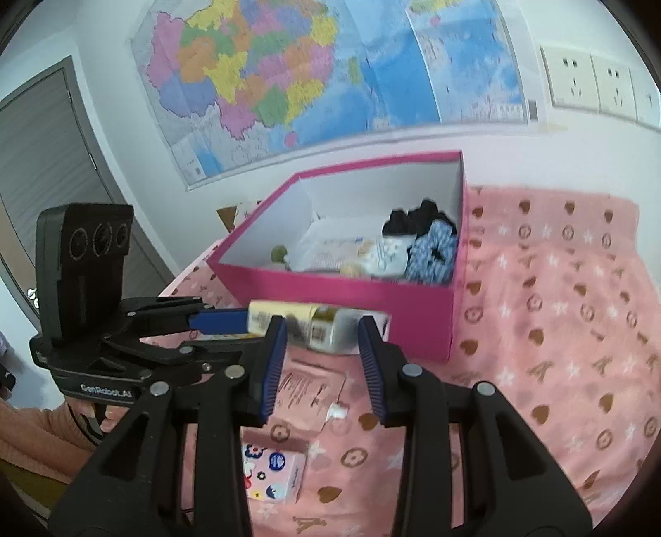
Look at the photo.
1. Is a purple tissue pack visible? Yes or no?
no
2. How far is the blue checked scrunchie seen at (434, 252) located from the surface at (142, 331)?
about 28.2 cm
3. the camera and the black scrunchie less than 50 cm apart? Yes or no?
yes
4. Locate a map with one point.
(289, 62)
